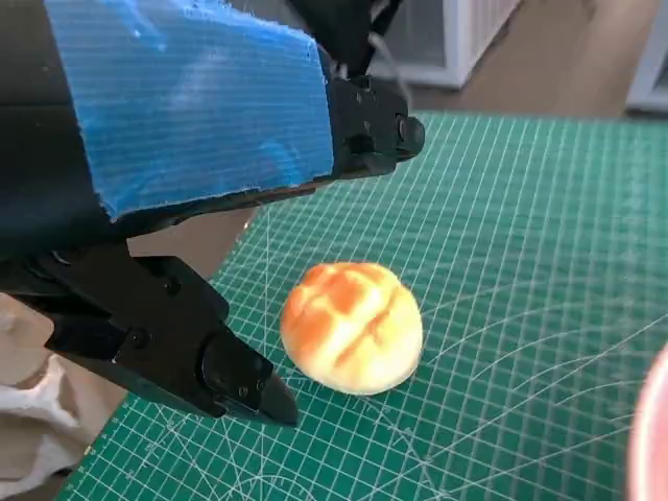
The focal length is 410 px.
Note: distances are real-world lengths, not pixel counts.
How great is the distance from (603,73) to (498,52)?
0.403 meters

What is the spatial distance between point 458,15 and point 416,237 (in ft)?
4.457

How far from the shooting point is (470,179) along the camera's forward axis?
1.020ft

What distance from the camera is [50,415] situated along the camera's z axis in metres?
0.627

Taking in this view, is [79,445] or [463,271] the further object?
[79,445]

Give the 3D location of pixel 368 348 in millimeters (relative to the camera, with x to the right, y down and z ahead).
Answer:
(18, 47, 201)

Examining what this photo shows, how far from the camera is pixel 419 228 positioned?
293mm

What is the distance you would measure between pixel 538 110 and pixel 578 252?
133.2 centimetres

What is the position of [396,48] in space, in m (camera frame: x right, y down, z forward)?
(0.247, -0.796, 1.583)

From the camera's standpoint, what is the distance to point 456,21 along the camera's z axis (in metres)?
1.358

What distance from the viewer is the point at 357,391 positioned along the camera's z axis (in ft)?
0.677

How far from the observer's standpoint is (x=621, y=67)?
4.601 feet

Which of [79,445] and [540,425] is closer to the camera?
[540,425]

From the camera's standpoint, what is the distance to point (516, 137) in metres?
0.328

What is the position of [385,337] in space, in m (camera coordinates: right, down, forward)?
(0.026, 0.042, 0.204)

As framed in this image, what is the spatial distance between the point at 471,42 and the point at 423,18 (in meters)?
0.201

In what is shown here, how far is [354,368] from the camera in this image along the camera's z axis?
20.0 cm

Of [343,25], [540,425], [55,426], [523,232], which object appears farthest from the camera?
[343,25]

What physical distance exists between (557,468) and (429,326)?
9.2cm

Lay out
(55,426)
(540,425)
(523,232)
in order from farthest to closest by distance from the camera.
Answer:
(55,426) → (523,232) → (540,425)

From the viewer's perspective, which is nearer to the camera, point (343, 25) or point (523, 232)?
point (523, 232)

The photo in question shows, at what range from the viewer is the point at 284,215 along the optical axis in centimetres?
33.5

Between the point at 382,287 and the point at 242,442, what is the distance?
0.378 ft
